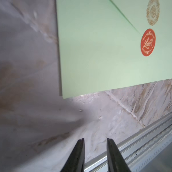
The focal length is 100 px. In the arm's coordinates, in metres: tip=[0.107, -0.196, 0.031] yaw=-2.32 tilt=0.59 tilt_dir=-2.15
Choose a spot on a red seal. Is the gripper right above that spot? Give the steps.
Red seal: at (147, 42)
Where the gripper would land: (85, 128)
Error right in the image: about 0.094 m
Error up in the image: about 0.089 m
Image right, in the arm's axes = (cos(yaw), sin(yaw)) = (cos(-2.32), sin(-2.32)) = (-0.681, -0.732)
Image up, in the arm's axes = (-sin(yaw), cos(yaw)) = (0.732, -0.681)
Move = error right * image right + error up * image up = 0.094 * (-0.681, -0.732) + 0.089 * (0.732, -0.681) = (0.001, -0.129) m
Goal = tip + move = (0.107, -0.196) + (0.001, -0.129) = (0.108, -0.325) m
Distance to move = sqrt(0.001^2 + (-0.129)^2) = 0.129 m
Lined up (within 0.02 m)? 0.129 >= 0.02, so no
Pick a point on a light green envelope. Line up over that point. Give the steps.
Light green envelope: at (101, 52)
Where the gripper would land: (85, 128)
Error right in the image: about 0.021 m
Error up in the image: about 0.078 m
Image right, in the arm's axes = (cos(yaw), sin(yaw)) = (cos(-2.32), sin(-2.32)) = (-0.681, -0.732)
Image up, in the arm's axes = (-sin(yaw), cos(yaw)) = (0.732, -0.681)
Move = error right * image right + error up * image up = 0.021 * (-0.681, -0.732) + 0.078 * (0.732, -0.681) = (0.043, -0.068) m
Goal = tip + move = (0.107, -0.196) + (0.043, -0.068) = (0.150, -0.264) m
Distance to move = sqrt(0.043^2 + (-0.068)^2) = 0.080 m
Lined up before moving (within 0.02 m)? 0.080 >= 0.02, so no
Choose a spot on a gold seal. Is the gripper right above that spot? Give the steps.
Gold seal: at (153, 12)
Where the gripper would land: (85, 128)
Error right in the image: about 0.096 m
Error up in the image: about 0.119 m
Image right, in the arm's axes = (cos(yaw), sin(yaw)) = (cos(-2.32), sin(-2.32)) = (-0.681, -0.732)
Image up, in the arm's axes = (-sin(yaw), cos(yaw)) = (0.732, -0.681)
Move = error right * image right + error up * image up = 0.096 * (-0.681, -0.732) + 0.119 * (0.732, -0.681) = (0.022, -0.151) m
Goal = tip + move = (0.107, -0.196) + (0.022, -0.151) = (0.129, -0.347) m
Distance to move = sqrt(0.022^2 + (-0.151)^2) = 0.153 m
Lined up (within 0.02 m)? 0.153 >= 0.02, so no
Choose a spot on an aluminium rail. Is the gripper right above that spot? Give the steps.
Aluminium rail: at (153, 134)
Where the gripper would land: (85, 128)
Error right in the image: about 0.178 m
Error up in the image: about -0.101 m
Image right, in the arm's axes = (cos(yaw), sin(yaw)) = (cos(-2.32), sin(-2.32)) = (-0.681, -0.732)
Image up, in the arm's axes = (-sin(yaw), cos(yaw)) = (0.732, -0.681)
Move = error right * image right + error up * image up = 0.178 * (-0.681, -0.732) + (-0.101) * (0.732, -0.681) = (-0.195, -0.062) m
Goal = tip + move = (0.107, -0.196) + (-0.195, -0.062) = (-0.088, -0.258) m
Distance to move = sqrt((-0.195)^2 + (-0.062)^2) = 0.205 m
Lined up (within 0.02 m)? 0.205 >= 0.02, so no
